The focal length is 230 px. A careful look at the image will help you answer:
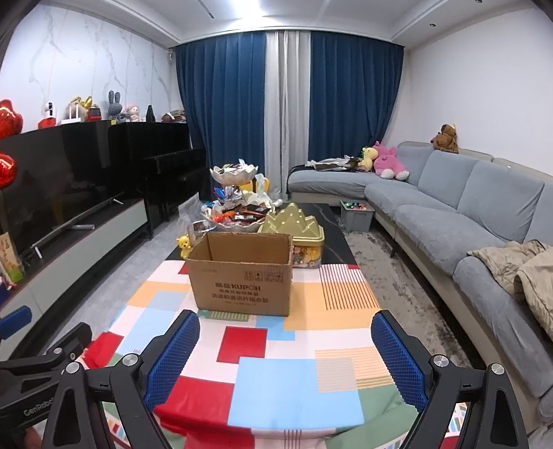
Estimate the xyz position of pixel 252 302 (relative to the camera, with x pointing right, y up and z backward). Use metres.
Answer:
(-0.057, -0.177, -0.508)

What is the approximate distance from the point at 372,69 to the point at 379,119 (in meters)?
0.71

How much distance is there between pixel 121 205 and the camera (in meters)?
1.65

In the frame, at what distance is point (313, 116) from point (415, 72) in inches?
63.19

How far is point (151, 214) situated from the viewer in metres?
2.08

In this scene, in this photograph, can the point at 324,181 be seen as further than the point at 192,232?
Yes

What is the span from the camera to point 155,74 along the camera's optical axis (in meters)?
2.21

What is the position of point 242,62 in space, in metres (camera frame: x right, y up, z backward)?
(-0.447, 2.094, -2.424)

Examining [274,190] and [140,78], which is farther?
[274,190]

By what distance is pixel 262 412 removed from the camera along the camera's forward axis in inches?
11.46

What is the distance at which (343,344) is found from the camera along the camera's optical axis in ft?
1.42

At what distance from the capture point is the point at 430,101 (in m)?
2.00

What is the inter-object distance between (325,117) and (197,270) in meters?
2.77

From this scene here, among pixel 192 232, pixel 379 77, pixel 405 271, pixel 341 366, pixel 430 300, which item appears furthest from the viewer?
pixel 379 77

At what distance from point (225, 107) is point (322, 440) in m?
3.11

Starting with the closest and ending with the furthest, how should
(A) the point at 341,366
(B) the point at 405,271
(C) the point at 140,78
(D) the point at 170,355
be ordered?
(D) the point at 170,355
(A) the point at 341,366
(B) the point at 405,271
(C) the point at 140,78

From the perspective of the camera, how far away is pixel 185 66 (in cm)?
246.7

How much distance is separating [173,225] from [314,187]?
4.882 ft

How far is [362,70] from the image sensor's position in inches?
93.91

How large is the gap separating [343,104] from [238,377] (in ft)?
10.10

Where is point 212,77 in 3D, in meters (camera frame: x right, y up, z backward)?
(-0.838, 1.934, -2.503)

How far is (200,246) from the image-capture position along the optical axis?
0.57m

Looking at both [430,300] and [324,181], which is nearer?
[430,300]
